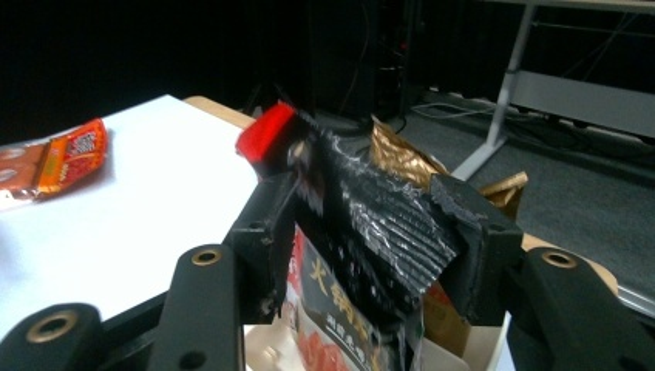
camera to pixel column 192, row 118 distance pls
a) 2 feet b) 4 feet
a
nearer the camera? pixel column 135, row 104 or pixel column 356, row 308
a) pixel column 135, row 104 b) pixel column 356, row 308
b
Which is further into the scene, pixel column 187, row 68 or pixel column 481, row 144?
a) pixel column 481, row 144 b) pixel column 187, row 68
a
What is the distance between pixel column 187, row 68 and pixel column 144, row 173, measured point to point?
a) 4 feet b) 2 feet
a
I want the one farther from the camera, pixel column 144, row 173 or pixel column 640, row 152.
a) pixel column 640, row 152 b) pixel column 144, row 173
a
